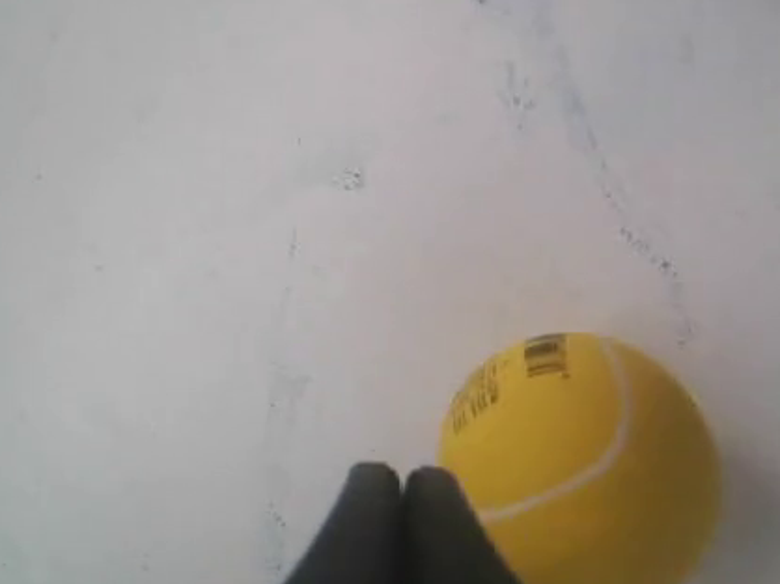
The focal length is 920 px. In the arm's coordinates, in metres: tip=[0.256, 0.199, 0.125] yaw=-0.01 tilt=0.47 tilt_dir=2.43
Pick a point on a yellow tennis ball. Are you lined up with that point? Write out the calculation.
Yellow tennis ball: pixel (583, 474)
Where the gripper would land: (493, 456)
Offset right in the picture ≈ 0.017 m
Offset up in the picture ≈ -0.002 m
Picture right, in the arm's axes = (cos(yaw), sin(yaw)) = (cos(-0.01), sin(-0.01)) = (1.000, -0.010)
Picture up, in the arm's axes = (-sin(yaw), cos(yaw)) = (0.010, 1.000)
Move = offset right * picture right + offset up * picture up = 0.017 * (1.000, -0.010) + (-0.002) * (0.010, 1.000) = (0.017, -0.002) m
New position = tip + move = (0.256, 0.199) + (0.017, -0.002) = (0.273, 0.197) m
Distance to move = sqrt(0.017^2 + (-0.002)^2) = 0.017 m
Lined up (within 0.02 m)? 0.017 < 0.02, so yes
